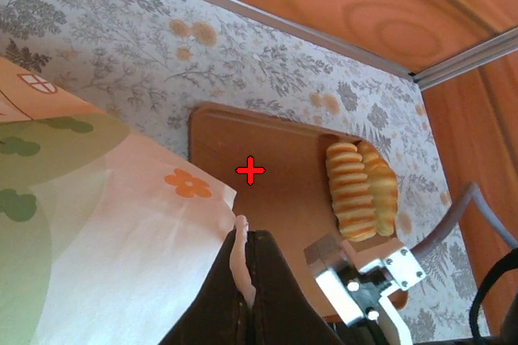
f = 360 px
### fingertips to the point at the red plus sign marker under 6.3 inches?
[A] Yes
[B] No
[B] No

